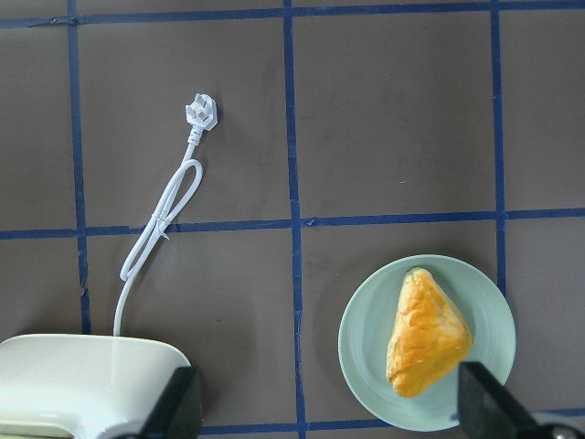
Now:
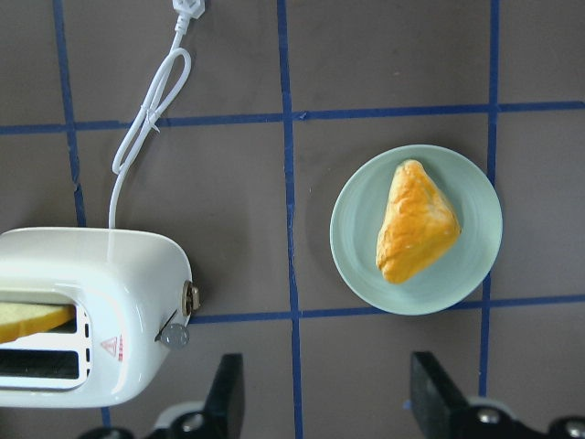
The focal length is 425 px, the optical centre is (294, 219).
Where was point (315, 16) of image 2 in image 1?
[323, 129]
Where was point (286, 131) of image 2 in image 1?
[294, 237]
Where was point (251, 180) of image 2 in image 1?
[259, 286]
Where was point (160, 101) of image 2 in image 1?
[170, 209]
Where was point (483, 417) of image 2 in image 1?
on the gripper
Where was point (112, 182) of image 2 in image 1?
[120, 288]
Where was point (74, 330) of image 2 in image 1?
out of view
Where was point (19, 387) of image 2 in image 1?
out of view
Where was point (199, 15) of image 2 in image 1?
[212, 127]
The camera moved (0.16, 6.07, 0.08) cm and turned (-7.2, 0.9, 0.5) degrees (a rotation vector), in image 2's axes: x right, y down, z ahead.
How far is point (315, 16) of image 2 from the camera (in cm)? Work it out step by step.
Same point in image 1: (323, 129)
Lens distortion: small
With the camera's turn undone = (323, 129) rotated by (7.2, -0.9, -0.5) degrees = (316, 71)
Parallax in y = 71 - 16 = 55 px
Pixels from centre = 71 - 219 = -148 px
Depth = (focal length · move down - pixels from centre · move ahead) / parallax = (425 · 6.07 - (-148) · 0.08) / 55 = (2579.75 - (-11.84)) / 55 = 2591.59 / 55 = 47.1 cm
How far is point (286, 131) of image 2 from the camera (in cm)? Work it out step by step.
Same point in image 1: (294, 237)
Lens distortion: small
With the camera's turn undone = (294, 237) rotated by (7.2, -0.9, -0.5) degrees = (287, 184)
Parallax in y = 184 - 131 = 53 px
Pixels from centre = 184 - 219 = -35 px
Depth = (focal length · move down - pixels from centre · move ahead) / parallax = (425 · 6.07 - (-35) · 0.08) / 53 = (2579.75 - (-2.8)) / 53 = 2582.55 / 53 = 48.7 cm
